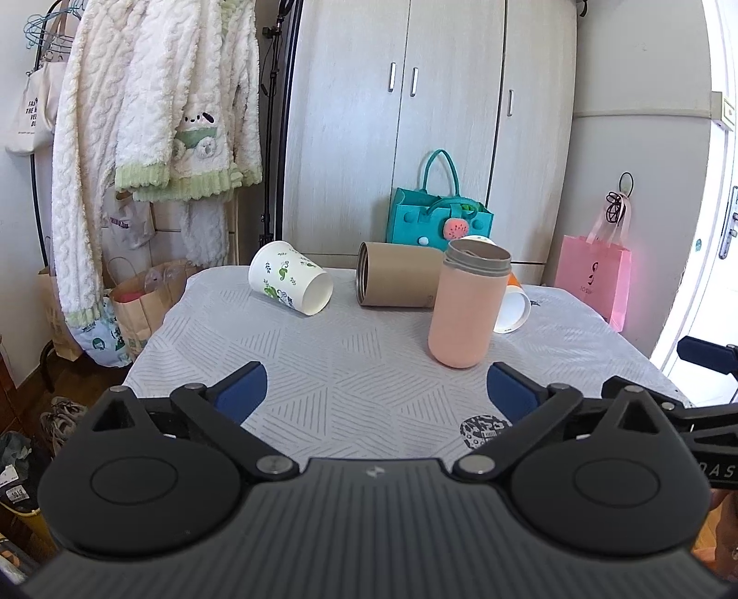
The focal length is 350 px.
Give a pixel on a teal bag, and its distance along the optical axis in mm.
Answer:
[438,221], 924 mm

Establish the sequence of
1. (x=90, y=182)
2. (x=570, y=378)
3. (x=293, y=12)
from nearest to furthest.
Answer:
(x=570, y=378) → (x=90, y=182) → (x=293, y=12)

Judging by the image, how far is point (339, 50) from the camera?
865mm

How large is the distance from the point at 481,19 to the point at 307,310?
113.8 cm

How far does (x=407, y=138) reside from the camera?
1.015 m

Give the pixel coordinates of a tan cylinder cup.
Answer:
(397,281)

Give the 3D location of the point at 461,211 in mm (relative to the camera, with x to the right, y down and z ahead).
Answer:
(247, -203, 931)

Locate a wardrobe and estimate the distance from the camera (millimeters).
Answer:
(415, 138), 1019 millimeters

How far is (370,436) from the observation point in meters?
0.229

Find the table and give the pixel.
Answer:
[351, 369]

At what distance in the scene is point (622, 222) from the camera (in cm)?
84.8

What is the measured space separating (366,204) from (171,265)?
68.9 centimetres

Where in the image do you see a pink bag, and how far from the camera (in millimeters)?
(593, 281), 926 millimeters

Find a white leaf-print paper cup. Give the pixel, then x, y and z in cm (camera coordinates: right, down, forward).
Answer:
(291, 284), at (-8.7, 0.0, 35.8)

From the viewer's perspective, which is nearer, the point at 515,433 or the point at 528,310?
the point at 515,433

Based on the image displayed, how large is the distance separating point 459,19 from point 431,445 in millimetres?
1201

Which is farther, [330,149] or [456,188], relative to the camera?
[456,188]

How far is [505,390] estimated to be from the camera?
0.397 feet

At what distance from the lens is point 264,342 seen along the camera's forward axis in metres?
0.320

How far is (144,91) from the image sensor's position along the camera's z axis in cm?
46.5

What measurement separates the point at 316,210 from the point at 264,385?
975mm

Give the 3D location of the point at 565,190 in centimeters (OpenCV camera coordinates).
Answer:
(76.1, -37.0, 118.4)

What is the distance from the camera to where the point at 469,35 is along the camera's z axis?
89.3cm
